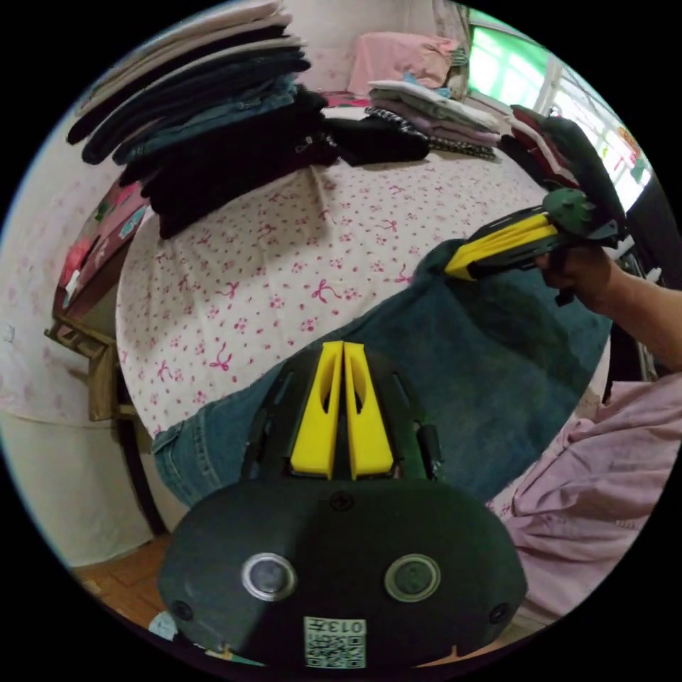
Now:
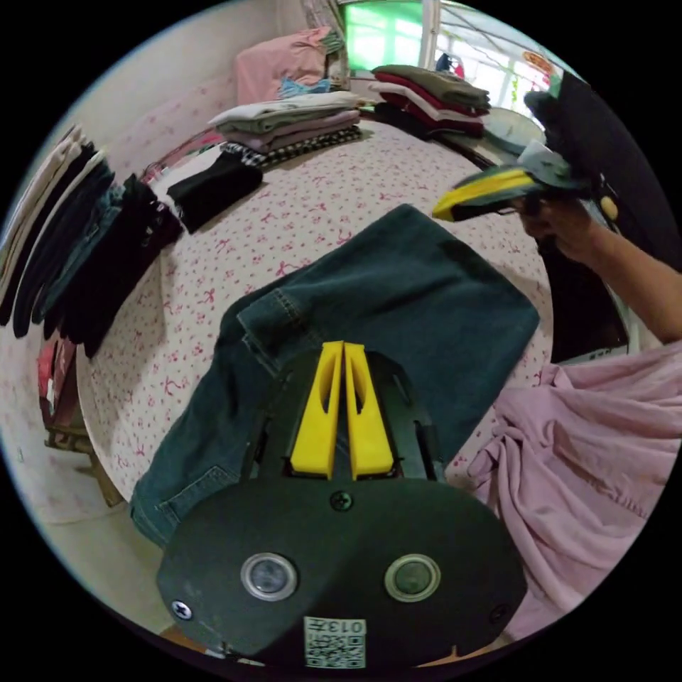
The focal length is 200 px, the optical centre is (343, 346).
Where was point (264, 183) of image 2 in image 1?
[426, 160]
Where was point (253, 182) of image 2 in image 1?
[418, 153]
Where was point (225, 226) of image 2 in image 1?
[396, 176]
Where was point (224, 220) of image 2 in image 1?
[393, 171]
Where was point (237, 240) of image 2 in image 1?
[414, 193]
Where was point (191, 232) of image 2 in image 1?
[351, 165]
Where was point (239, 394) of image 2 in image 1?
[440, 324]
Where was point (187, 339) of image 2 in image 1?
[359, 254]
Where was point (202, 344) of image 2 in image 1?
[383, 263]
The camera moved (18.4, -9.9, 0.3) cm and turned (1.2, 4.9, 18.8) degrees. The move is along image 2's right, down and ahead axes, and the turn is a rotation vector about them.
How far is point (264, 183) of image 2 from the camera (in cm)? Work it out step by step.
In image 1: (426, 160)
Lens distortion: too large to triangulate
Depth by eye ≈ 32.4 cm
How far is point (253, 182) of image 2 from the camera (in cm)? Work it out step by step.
In image 1: (418, 153)
Lens distortion: too large to triangulate
Depth by eye ≈ 30.1 cm
